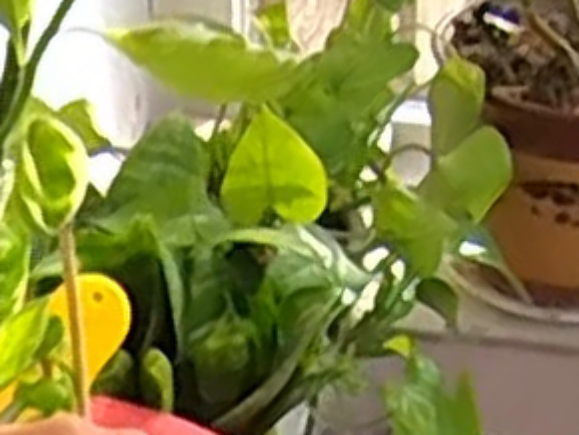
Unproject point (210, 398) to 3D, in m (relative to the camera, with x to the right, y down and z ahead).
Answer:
(-0.032, 0.075, 0.582)

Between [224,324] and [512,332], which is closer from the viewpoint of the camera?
[224,324]

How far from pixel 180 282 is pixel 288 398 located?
0.06 meters

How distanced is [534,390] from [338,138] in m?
0.29

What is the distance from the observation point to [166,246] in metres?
0.58

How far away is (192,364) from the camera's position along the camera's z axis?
57.4cm

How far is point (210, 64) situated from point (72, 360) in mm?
149

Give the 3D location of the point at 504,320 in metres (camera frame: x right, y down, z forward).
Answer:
(0.141, 0.068, 0.908)

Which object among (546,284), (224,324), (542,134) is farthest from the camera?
(546,284)

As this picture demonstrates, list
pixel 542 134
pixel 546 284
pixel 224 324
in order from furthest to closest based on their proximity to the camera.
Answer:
pixel 546 284 > pixel 542 134 > pixel 224 324

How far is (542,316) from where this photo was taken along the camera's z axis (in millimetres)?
901

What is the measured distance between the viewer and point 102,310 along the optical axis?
526 mm

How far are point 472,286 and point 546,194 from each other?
0.305 feet

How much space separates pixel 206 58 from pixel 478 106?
512 millimetres

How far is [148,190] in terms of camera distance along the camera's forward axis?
622mm

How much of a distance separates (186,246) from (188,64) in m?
0.25

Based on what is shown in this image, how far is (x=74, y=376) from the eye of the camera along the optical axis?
17.63 inches

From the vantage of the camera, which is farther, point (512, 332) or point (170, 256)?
point (512, 332)

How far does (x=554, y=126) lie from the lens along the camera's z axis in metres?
0.81

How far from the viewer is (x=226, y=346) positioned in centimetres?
55.4

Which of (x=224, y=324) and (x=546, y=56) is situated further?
(x=546, y=56)

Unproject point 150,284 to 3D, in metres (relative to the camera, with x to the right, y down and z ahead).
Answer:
(-0.055, 0.027, 0.561)

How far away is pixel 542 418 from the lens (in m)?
0.94
